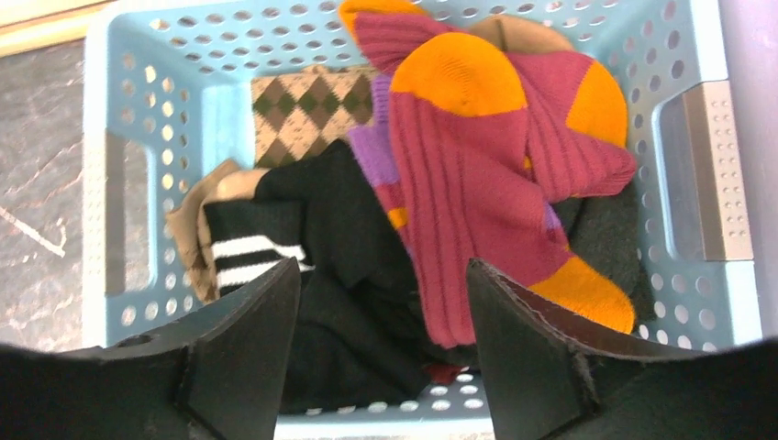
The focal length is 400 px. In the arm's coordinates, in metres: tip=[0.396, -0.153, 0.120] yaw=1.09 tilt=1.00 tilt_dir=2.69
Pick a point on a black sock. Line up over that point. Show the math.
Black sock: pixel (349, 275)
Going straight down, the gripper lands at: (389, 265)
Error right in the picture ≈ -0.022 m
Error up in the picture ≈ -0.005 m
Picture right, in the arm's axes = (cos(yaw), sin(yaw)) = (cos(1.09), sin(1.09)) = (0.462, 0.887)
Picture up, in the arm's axes = (-sin(yaw), cos(yaw)) = (-0.887, 0.462)
Move = error right × picture right + error up × picture up = -0.022 × (0.462, 0.887) + (-0.005) × (-0.887, 0.462) = (-0.006, -0.022) m
New position = tip + move = (0.396, -0.153) + (-0.006, -0.022) = (0.390, -0.175) m
Distance to move = √((-0.006)² + (-0.022)²) = 0.023 m
Lined up before moving (within 0.02 m)? 0.023 ≥ 0.02, so no
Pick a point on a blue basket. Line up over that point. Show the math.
Blue basket: pixel (101, 183)
Going straight down, the gripper lands at: (389, 265)
Error right in the picture ≈ -0.137 m
Error up in the picture ≈ 0.039 m
Picture right, in the arm's axes = (cos(yaw), sin(yaw)) = (cos(1.09), sin(1.09)) = (0.462, 0.887)
Picture up, in the arm's axes = (-sin(yaw), cos(yaw)) = (-0.887, 0.462)
Move = error right × picture right + error up × picture up = -0.137 × (0.462, 0.887) + 0.039 × (-0.887, 0.462) = (-0.098, -0.104) m
New position = tip + move = (0.396, -0.153) + (-0.098, -0.104) = (0.298, -0.257) m
Distance to move = √((-0.098)² + (-0.104)²) = 0.143 m
Lined up before moving (within 0.02 m)? 0.143 ≥ 0.02, so no
